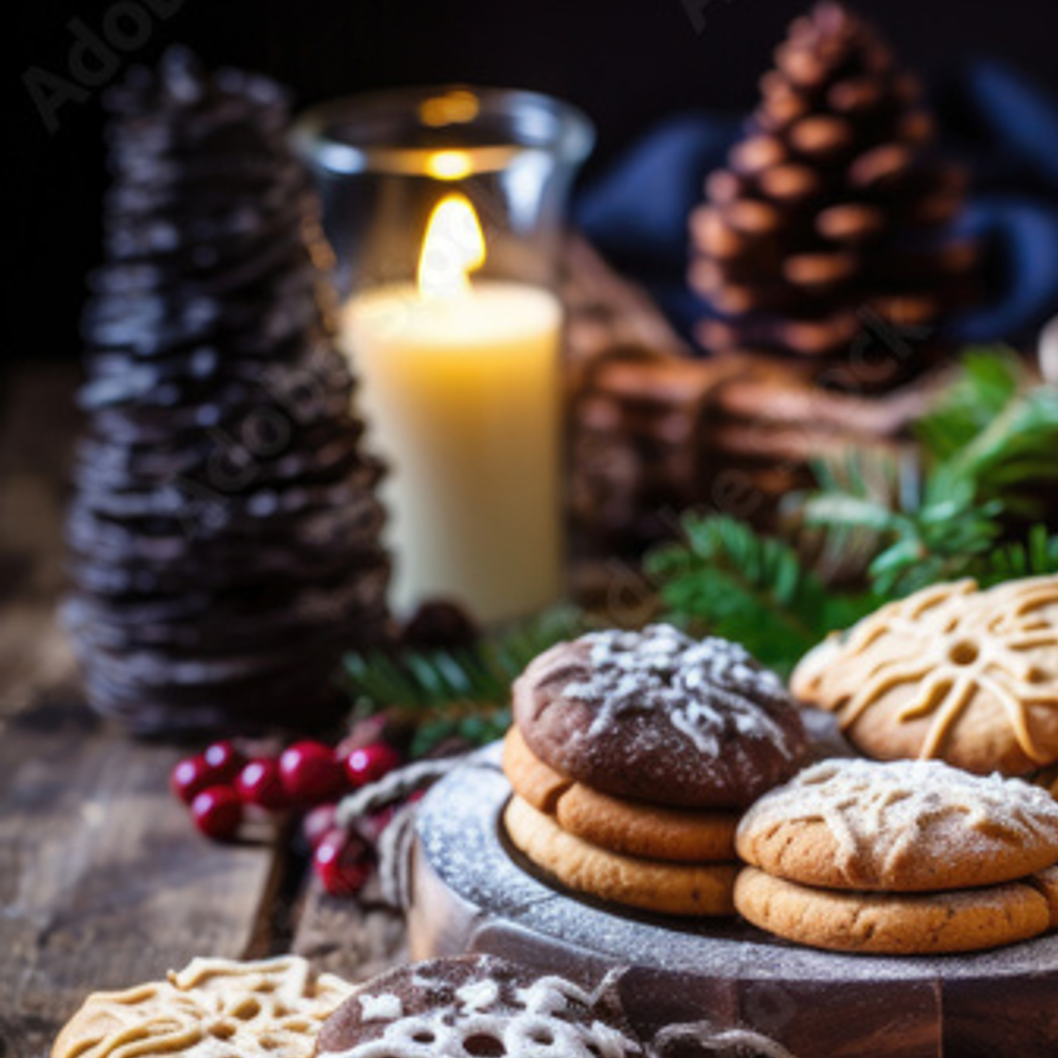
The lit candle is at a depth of 85.7 cm.
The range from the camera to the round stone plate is 59.0 cm.
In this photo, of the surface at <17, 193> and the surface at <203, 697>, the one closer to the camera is the surface at <203, 697>.
